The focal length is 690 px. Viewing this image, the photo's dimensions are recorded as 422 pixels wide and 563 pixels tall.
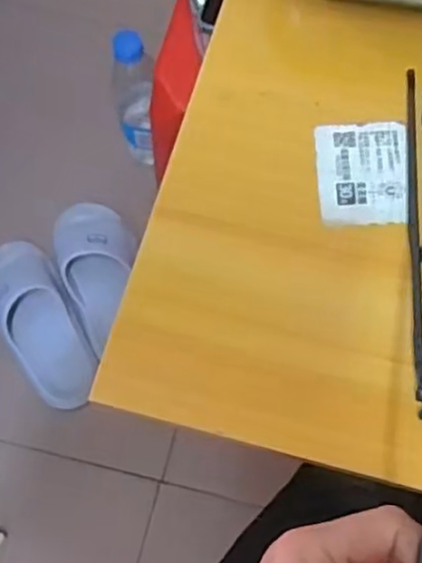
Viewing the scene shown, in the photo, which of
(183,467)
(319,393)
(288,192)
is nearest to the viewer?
(319,393)

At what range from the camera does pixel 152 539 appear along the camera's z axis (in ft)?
2.601

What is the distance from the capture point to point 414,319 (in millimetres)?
338

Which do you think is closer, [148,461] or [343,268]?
[343,268]

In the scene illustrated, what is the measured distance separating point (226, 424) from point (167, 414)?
29mm

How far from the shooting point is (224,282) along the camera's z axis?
35.3 cm

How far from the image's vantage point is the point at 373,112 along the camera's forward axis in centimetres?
38.4

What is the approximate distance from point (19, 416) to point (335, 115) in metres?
0.609

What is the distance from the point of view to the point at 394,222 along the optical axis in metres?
0.358

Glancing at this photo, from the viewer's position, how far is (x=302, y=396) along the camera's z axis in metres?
0.333

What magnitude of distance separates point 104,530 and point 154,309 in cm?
54.3

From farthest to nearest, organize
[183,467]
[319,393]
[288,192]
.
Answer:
1. [183,467]
2. [288,192]
3. [319,393]

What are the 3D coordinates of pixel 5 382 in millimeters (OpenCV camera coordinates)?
(-251, 125, 858)

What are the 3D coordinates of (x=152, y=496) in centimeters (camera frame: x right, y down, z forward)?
(-7.1, 25.7, 80.8)

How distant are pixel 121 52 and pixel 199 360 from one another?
0.560m

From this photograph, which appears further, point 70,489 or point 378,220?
point 70,489

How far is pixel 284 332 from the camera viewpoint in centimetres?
34.5

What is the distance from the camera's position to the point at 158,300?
1.149ft

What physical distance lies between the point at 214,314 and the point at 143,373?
0.152 ft

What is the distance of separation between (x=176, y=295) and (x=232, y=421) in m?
0.070

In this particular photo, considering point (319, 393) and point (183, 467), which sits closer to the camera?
point (319, 393)

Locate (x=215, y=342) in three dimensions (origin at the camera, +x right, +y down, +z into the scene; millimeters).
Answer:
(3, 30, 342)

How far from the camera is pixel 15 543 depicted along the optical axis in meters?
0.813
